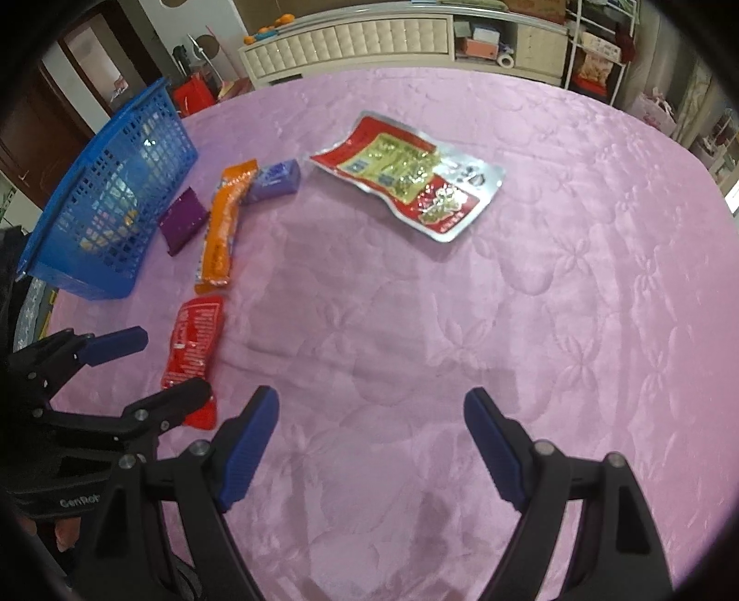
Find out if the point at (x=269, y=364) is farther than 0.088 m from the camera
yes
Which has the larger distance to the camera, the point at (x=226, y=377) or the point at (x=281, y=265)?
point at (x=281, y=265)
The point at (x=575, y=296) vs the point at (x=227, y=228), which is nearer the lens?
point at (x=575, y=296)
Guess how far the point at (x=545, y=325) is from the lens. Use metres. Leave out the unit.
0.136
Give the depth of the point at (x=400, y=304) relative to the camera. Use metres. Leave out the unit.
0.154
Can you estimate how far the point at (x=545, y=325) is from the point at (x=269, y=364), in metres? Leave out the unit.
0.157
